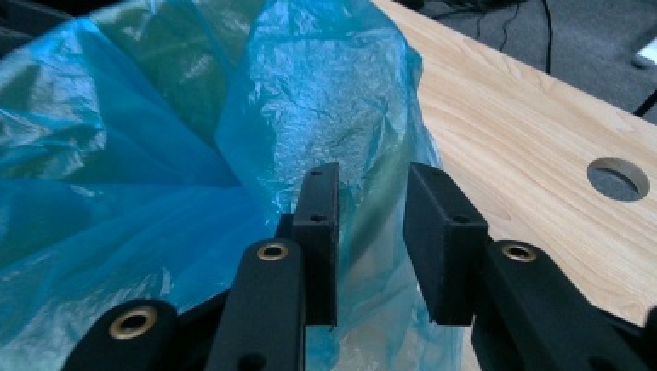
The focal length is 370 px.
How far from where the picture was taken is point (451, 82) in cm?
42.9

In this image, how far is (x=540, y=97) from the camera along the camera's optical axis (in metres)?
0.40

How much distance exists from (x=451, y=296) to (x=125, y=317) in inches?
2.38

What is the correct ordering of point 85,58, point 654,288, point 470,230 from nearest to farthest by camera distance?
point 470,230 < point 85,58 < point 654,288

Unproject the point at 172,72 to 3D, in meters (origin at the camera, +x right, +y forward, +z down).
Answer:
(-0.100, 0.239, -0.073)

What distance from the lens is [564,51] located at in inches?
51.46

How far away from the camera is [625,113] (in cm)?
37.1

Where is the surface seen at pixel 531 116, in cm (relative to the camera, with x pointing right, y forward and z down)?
(21.6, 38.5, -7.3)

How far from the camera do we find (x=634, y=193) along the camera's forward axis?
32.2 centimetres

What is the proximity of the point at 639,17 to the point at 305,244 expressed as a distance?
1.86 m

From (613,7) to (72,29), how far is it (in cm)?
184.9

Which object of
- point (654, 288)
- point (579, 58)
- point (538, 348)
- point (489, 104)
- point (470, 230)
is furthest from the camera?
point (579, 58)

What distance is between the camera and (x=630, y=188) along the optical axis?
0.33 m

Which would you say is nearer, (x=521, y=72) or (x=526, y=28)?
(x=521, y=72)

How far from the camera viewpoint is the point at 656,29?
130.6 cm

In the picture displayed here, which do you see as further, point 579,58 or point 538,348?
point 579,58

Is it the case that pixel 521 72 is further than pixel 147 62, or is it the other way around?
pixel 521 72

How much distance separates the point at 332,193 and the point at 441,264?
29 millimetres

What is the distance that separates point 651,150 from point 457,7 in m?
1.39

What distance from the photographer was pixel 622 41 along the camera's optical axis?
4.254 feet

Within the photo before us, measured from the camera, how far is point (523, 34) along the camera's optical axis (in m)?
1.39

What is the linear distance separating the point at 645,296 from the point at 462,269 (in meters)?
0.30

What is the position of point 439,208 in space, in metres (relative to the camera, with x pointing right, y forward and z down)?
(0.024, 0.078, 0.005)
